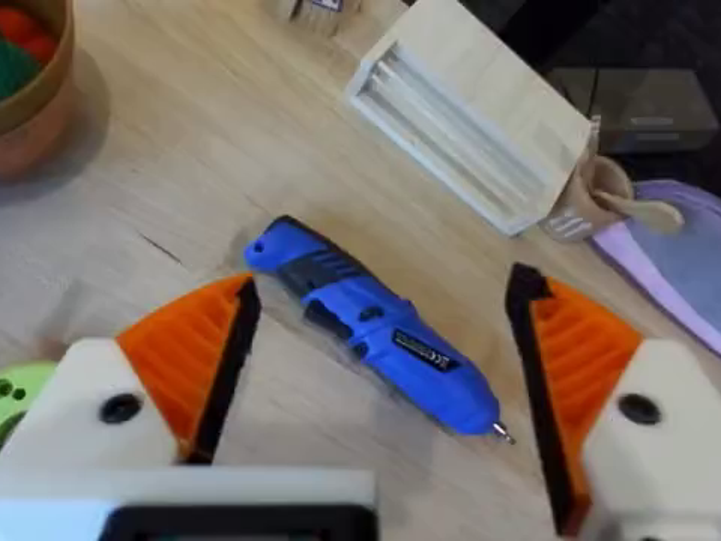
(1) I'd like the distance from the camera to the screwdriver located at [376, 334]. Report lengths in mm. Leave out the unit.
Solution: 354
(2) Can you tell how far the point at [322, 99] is from the camera? Report lengths in mm. Leave out the unit.
Solution: 439
(3) Depth estimate for the point at [478, 48], please. Report lengths in mm. Leave out the unit.
Solution: 445
